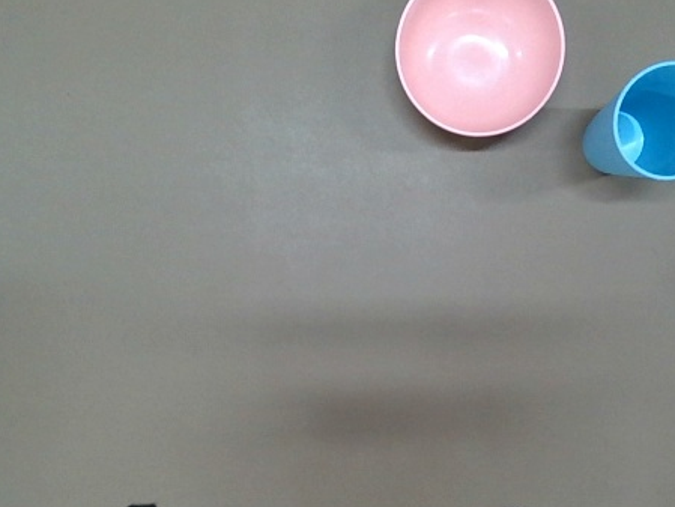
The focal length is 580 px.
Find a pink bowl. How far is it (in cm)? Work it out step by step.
Position in the image: (481, 27)
Edge pixels: (396, 48), (564, 48)
Apparent size = 564 - 396 = 168 px
Physical size ≈ 13.5 cm
Depth = focal length × physical size / apparent size = 580 × 13.5 / 168 = 46.6 cm
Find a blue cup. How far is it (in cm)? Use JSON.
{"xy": [662, 130], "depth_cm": 48.9}
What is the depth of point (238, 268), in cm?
54.1
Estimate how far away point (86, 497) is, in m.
0.574
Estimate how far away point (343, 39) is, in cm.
51.4
